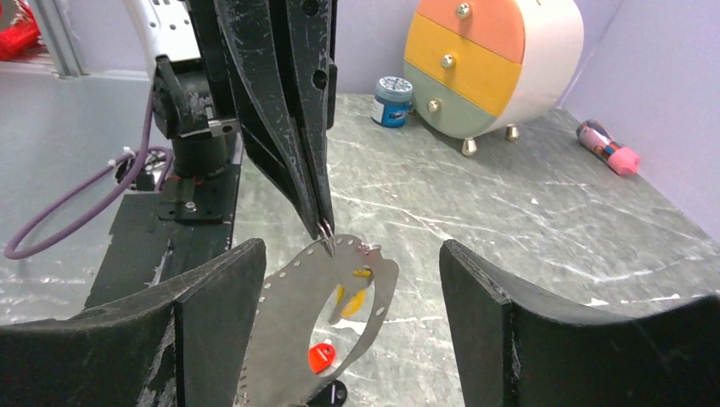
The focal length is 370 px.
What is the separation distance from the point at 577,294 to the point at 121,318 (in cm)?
48.2

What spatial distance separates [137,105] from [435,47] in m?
0.48

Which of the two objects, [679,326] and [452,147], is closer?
[679,326]

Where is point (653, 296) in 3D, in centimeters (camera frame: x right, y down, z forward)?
(35.7, 11.8, 45.4)

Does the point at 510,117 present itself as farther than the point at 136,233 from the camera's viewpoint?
Yes

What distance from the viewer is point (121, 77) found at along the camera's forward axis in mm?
641

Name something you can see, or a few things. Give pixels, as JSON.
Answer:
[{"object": "keyring", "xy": [321, 357]}]

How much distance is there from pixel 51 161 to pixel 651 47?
96.4 cm

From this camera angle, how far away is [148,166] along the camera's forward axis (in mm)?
473

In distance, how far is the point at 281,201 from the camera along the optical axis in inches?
18.78

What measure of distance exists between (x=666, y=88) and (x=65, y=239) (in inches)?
35.64

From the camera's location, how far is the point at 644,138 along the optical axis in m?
0.68

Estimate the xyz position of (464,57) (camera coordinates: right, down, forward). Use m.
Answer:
(0.147, -0.218, 0.552)

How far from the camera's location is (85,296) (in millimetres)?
335

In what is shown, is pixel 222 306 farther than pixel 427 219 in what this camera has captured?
No

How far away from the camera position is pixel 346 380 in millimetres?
321

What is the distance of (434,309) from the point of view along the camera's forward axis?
390 mm

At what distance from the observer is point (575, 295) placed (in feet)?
1.43
